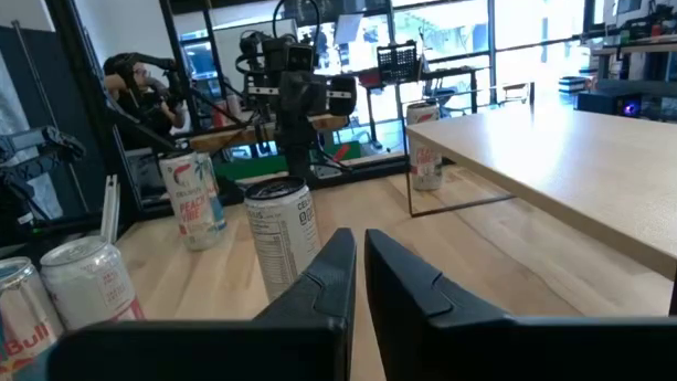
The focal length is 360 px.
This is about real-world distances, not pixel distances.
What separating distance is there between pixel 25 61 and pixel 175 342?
3.758m

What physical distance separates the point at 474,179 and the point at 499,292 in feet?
1.142

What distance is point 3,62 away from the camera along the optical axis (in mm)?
2587

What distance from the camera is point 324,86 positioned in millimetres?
572

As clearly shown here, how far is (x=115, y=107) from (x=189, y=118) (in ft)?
4.629

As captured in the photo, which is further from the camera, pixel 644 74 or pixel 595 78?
pixel 595 78

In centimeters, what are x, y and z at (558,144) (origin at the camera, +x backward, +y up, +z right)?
(-33.4, 4.3, 20.3)

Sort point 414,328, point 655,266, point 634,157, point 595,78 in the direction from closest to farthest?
point 414,328 < point 655,266 < point 634,157 < point 595,78

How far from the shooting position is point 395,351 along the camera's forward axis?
7.5 centimetres

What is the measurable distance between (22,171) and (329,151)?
1.251 m

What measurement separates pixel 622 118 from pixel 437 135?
0.617ft

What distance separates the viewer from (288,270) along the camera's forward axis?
304 mm

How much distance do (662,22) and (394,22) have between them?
2307mm

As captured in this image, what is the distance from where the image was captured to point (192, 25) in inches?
137.24

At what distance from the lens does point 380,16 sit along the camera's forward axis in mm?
4014

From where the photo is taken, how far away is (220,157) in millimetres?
1837

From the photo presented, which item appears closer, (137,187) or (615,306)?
(615,306)

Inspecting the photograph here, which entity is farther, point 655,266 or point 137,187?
point 137,187

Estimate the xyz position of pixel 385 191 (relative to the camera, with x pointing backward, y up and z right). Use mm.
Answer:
(-702, -2, 91)

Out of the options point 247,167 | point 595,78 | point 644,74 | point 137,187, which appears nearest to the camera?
point 137,187

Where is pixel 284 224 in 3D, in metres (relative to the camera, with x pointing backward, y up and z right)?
(-0.291, -0.028, -0.044)

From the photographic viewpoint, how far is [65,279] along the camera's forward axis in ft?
0.966

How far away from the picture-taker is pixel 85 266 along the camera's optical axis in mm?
303
